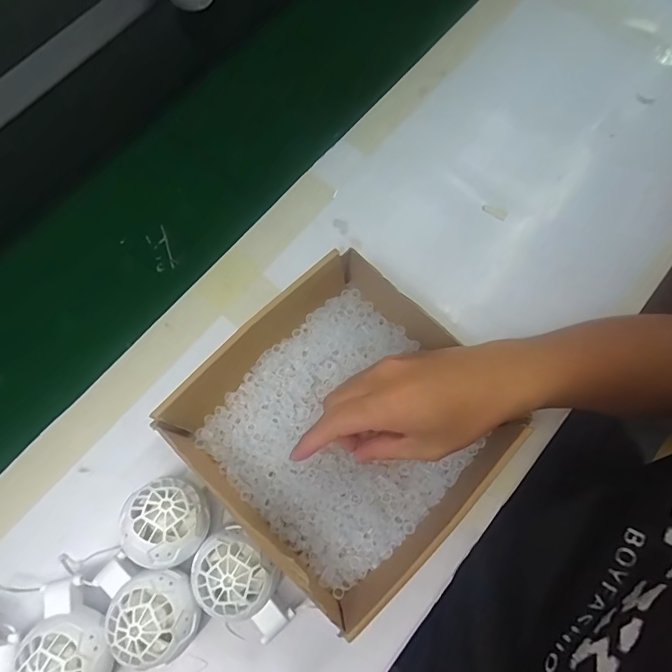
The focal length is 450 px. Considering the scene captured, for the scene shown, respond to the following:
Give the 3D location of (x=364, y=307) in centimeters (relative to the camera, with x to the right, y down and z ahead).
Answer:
(2.6, -2.6, 41.2)

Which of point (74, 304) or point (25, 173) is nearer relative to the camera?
point (74, 304)

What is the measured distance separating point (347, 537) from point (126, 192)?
2.014 feet

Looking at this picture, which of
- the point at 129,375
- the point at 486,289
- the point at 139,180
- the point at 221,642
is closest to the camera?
the point at 221,642

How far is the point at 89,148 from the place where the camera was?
68.3cm

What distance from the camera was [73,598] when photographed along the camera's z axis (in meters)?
0.330

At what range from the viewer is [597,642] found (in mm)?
268

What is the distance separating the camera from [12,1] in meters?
0.721

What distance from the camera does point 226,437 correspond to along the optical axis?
0.379 m

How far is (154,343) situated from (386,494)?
0.802ft

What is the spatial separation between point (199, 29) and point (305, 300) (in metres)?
0.379

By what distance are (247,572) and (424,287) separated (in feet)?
1.428

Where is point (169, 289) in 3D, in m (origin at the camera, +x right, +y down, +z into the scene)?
(-0.164, -0.046, 0.445)

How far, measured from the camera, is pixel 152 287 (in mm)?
445

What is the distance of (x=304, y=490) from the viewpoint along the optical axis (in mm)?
363

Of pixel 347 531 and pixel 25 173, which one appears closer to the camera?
pixel 347 531

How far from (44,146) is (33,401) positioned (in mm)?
456

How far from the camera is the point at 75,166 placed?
2.298ft

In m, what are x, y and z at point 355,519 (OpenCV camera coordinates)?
(0.015, 0.147, 0.359)

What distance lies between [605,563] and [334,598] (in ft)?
0.817

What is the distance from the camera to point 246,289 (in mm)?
425

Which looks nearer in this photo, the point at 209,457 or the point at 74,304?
the point at 209,457

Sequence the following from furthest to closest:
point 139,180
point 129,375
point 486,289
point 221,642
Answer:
point 139,180 → point 486,289 → point 129,375 → point 221,642
